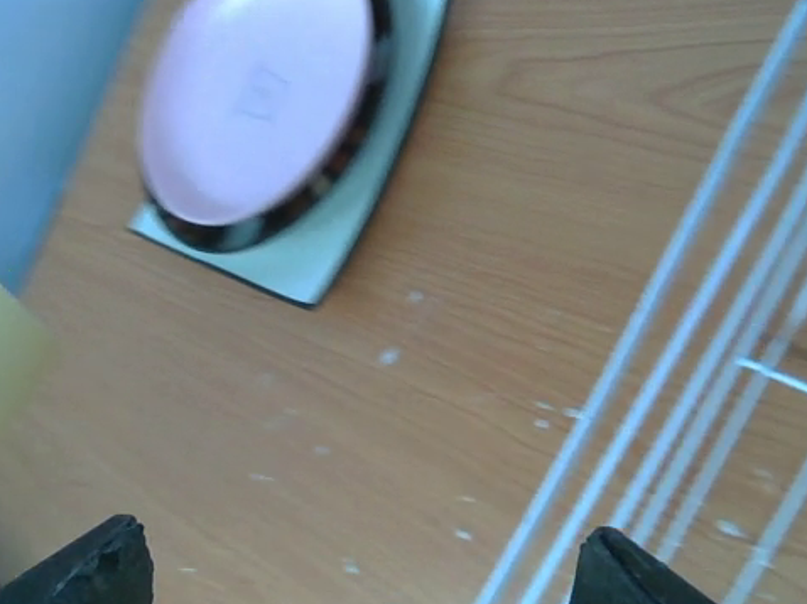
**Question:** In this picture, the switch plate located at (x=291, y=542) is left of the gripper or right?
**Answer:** I can't see the switch plate here.

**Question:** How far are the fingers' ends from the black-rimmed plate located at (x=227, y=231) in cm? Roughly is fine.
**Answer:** 36cm

